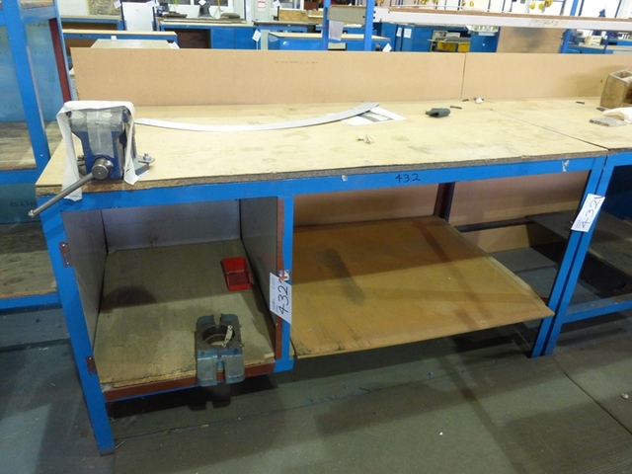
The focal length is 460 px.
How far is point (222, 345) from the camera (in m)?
1.432
